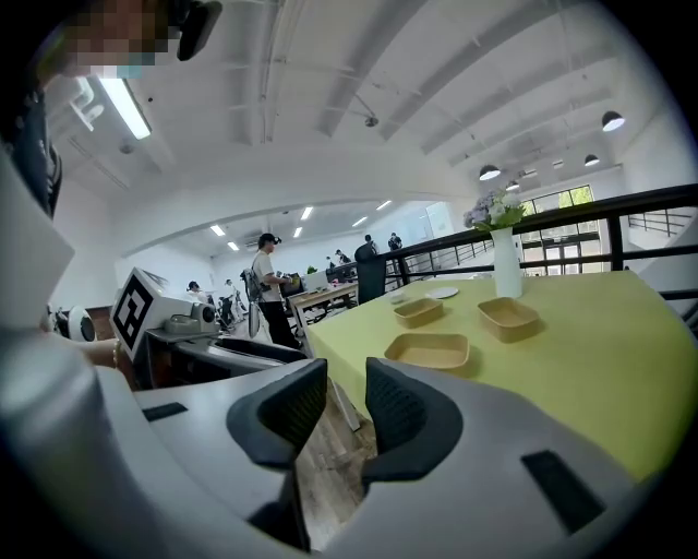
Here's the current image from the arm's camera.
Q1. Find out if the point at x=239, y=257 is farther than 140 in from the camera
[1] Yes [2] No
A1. [1] Yes

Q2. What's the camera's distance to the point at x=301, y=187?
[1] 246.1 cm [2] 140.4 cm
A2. [1] 246.1 cm

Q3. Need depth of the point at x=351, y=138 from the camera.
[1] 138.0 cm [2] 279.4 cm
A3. [2] 279.4 cm

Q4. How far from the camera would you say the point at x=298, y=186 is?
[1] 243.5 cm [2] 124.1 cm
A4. [1] 243.5 cm

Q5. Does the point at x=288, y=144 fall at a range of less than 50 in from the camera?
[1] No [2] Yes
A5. [1] No

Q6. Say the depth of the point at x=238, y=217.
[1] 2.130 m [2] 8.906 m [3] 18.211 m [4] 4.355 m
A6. [1] 2.130 m

